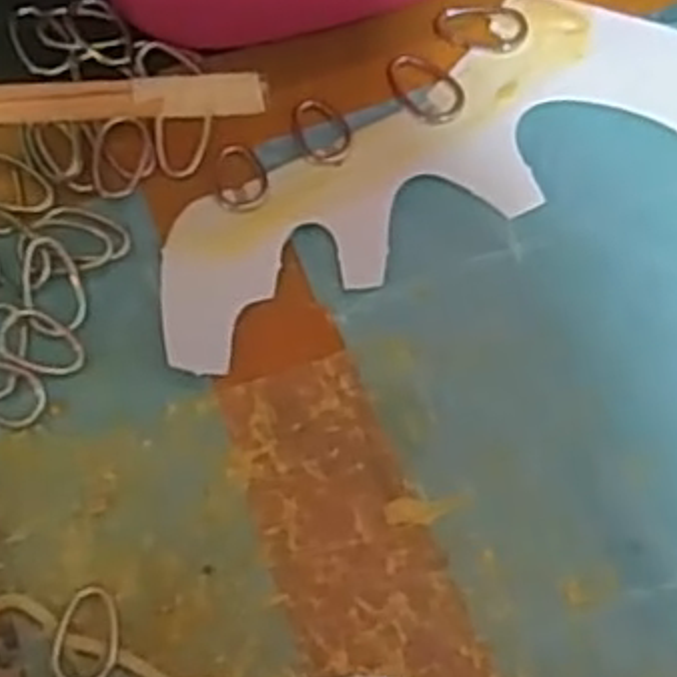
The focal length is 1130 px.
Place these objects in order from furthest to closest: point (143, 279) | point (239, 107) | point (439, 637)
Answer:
1. point (143, 279)
2. point (439, 637)
3. point (239, 107)

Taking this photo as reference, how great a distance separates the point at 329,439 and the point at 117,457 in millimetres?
67

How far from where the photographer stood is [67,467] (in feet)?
1.158

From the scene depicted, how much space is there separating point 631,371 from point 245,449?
0.125m

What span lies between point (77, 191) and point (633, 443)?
8.02 inches

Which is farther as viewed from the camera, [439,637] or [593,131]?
[593,131]

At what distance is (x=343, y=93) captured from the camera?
1.318 ft

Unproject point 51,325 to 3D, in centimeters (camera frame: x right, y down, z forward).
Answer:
(-9.4, -0.4, 36.8)

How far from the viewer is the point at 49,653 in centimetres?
33.5

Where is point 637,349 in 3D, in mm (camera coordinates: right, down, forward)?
(96, 3, 367)

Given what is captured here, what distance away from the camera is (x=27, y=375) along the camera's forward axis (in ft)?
1.193

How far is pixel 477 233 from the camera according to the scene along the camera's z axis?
1.254ft

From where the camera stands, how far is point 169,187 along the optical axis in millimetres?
390

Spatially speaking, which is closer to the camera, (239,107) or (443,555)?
(239,107)

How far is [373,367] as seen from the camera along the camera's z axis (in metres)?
0.365

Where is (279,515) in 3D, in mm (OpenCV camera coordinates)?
(-18, 54, 349)

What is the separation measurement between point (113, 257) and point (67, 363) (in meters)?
0.040

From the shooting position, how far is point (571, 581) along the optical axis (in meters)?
0.340

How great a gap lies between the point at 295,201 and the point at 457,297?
0.212 feet

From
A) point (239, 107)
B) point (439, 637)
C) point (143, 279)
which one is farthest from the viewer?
point (143, 279)

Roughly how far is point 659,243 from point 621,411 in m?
0.062

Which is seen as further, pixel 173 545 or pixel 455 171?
pixel 455 171

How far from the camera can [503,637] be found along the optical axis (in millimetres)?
335
